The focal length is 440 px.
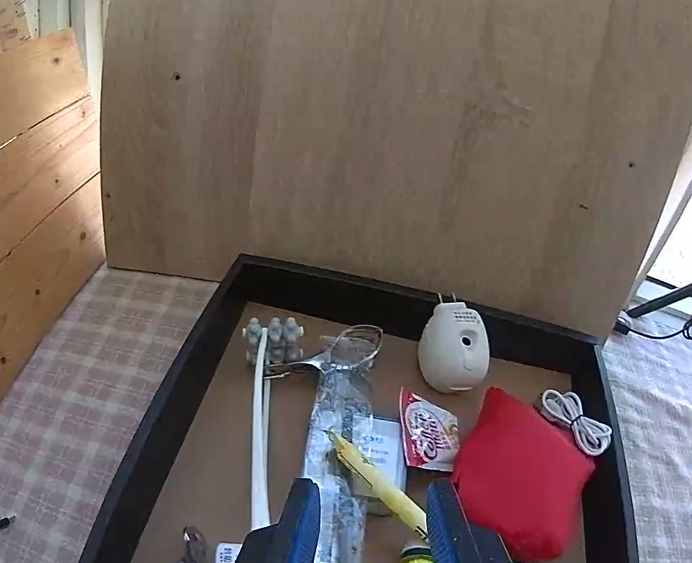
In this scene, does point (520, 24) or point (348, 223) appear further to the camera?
point (348, 223)

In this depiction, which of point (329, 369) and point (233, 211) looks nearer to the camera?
point (329, 369)

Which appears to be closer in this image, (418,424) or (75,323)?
(418,424)

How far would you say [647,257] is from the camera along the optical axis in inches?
17.76

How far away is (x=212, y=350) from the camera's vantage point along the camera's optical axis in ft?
1.155

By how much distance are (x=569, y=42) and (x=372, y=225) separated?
24.5cm

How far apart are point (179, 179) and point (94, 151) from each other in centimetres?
14.4

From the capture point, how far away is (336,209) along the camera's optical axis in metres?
0.398

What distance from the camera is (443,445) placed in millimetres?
304

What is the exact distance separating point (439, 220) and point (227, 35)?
25.5 cm

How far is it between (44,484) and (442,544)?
322 millimetres

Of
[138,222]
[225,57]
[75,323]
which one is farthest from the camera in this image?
[138,222]

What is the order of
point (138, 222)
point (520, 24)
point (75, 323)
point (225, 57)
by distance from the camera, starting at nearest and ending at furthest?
point (520, 24)
point (225, 57)
point (75, 323)
point (138, 222)

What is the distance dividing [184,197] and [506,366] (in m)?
0.351

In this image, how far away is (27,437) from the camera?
0.284 meters

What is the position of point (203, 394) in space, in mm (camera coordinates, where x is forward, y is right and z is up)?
(335, -116, -87)

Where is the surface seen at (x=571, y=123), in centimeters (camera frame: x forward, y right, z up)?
(33.1, 18.8, 14.6)

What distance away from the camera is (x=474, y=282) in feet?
1.335

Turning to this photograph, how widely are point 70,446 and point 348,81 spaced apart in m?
0.370

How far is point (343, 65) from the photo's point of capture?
342mm

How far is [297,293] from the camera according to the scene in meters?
0.410

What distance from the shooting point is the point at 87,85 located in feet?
1.345

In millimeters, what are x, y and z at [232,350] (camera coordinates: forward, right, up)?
(377, -100, -58)
